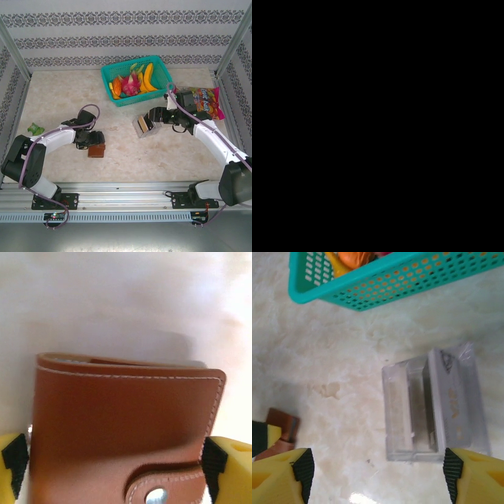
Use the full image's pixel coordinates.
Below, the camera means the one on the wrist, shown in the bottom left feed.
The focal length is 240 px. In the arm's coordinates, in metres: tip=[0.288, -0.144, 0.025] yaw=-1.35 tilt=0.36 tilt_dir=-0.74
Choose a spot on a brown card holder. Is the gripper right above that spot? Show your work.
Brown card holder: pixel (123, 424)
Spot straight below the gripper: (115, 446)
Gap right in the picture: about 0.001 m
Gap up in the picture: about 0.013 m
Picture right, in the arm's axes = (cos(yaw), sin(yaw)) = (cos(-1.35), sin(-1.35)) = (0.219, -0.976)
Picture up, in the arm's axes = (-sin(yaw), cos(yaw)) = (0.976, 0.219)
Move = gap right * picture right + gap up * picture up = 0.001 * (0.219, -0.976) + 0.013 * (0.976, 0.219) = (0.013, 0.002) m
New position = tip + move = (0.288, -0.144) + (0.013, 0.002) = (0.301, -0.142) m
Distance to move = sqrt(0.013^2 + 0.002^2) = 0.013 m
Lined up (within 0.02 m)? 0.013 < 0.02, so yes
